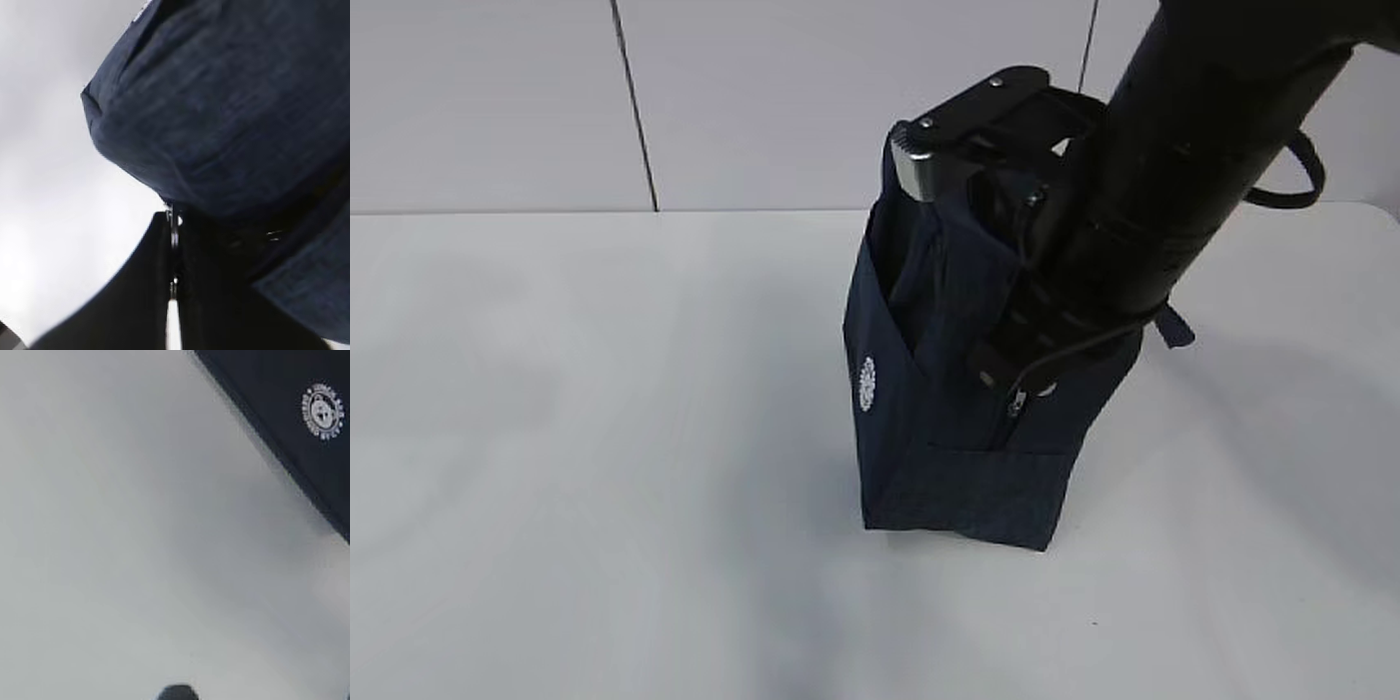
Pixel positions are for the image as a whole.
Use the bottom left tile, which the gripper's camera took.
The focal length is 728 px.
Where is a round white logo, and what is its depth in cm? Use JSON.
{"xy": [326, 409], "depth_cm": 44.3}
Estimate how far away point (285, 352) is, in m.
0.449
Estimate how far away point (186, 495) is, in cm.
51.1
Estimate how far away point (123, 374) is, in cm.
54.4
